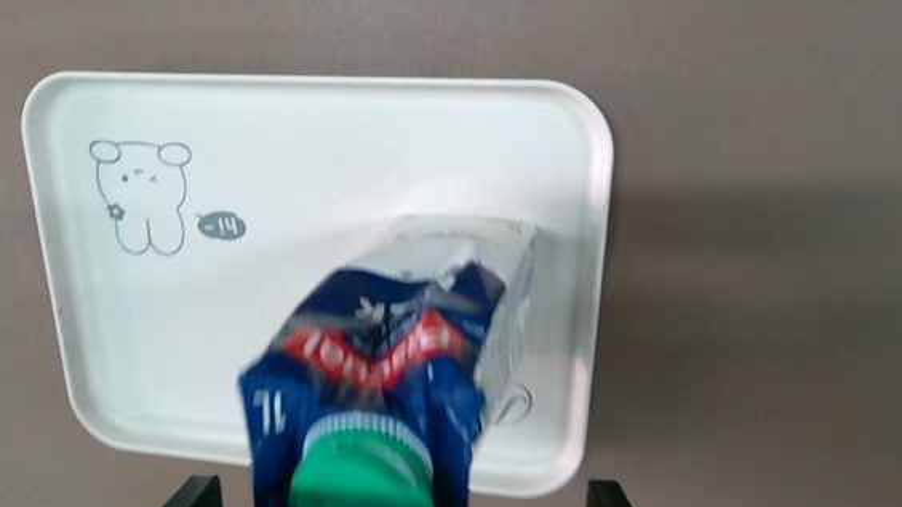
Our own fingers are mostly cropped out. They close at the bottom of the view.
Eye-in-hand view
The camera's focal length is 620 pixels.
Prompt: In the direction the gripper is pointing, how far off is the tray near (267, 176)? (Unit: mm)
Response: About 174 millimeters, forward only.

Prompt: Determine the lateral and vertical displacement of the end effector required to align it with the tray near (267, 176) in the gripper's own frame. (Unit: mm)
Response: Shift 84 millimeters to the left and 90 millimeters up.

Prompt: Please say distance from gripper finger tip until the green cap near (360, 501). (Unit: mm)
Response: Around 34 millimeters, I'd say.

